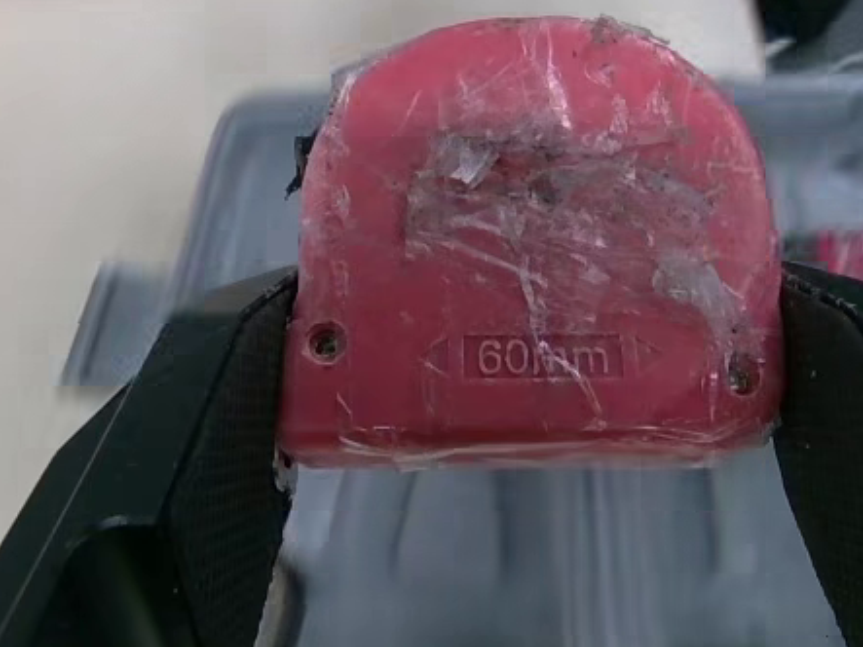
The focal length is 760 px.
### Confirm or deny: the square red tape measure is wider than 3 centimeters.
yep

